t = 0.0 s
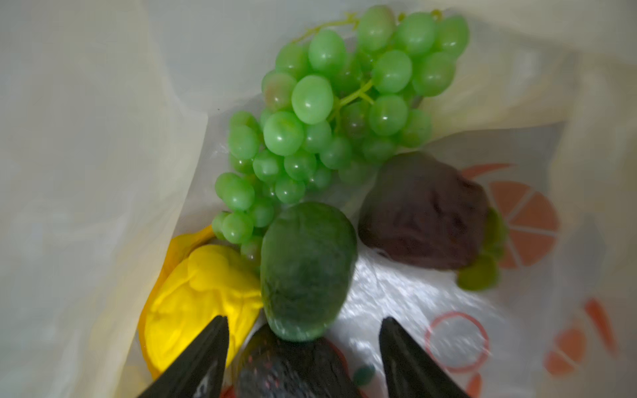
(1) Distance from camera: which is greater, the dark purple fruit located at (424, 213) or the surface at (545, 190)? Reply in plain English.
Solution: The surface at (545, 190), it's more distant.
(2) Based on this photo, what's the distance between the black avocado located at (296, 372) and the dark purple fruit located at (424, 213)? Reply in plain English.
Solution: That's roughly 4.0 inches.
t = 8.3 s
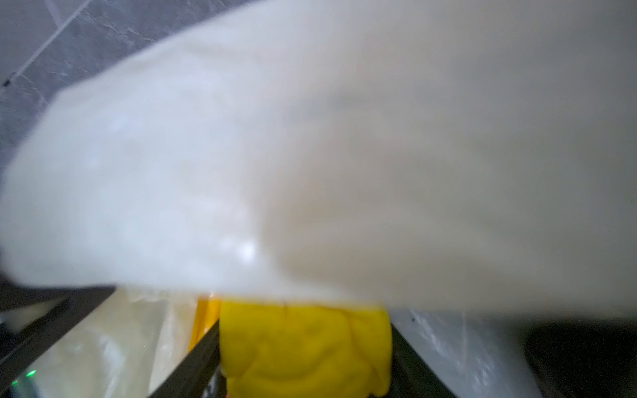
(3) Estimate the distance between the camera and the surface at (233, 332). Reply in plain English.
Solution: The surface at (233, 332) sits about 2.9 inches away.
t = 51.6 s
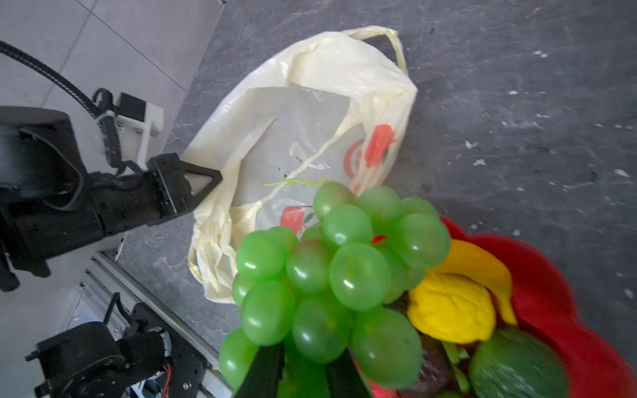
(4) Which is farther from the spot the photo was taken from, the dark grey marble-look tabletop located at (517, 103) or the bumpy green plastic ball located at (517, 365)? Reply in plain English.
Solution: It would be the dark grey marble-look tabletop.
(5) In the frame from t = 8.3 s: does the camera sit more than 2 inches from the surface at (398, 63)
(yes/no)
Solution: yes
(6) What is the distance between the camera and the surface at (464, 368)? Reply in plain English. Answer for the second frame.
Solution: Roughly 5.0 inches.
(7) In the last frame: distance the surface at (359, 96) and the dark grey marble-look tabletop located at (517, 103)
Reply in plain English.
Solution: Roughly 7.7 inches in a straight line.
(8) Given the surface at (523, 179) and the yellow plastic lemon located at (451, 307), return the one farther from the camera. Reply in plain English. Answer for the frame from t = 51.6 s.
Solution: The surface at (523, 179) is deeper.
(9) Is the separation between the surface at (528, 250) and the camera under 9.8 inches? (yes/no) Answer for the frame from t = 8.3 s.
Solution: yes
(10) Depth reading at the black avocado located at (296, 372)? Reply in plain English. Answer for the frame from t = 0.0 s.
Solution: It's roughly 4.7 inches from the lens.
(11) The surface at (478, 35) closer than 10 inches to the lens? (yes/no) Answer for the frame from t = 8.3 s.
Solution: yes
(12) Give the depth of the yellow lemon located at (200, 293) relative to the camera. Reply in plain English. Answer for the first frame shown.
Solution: Estimated at 4.9 inches.
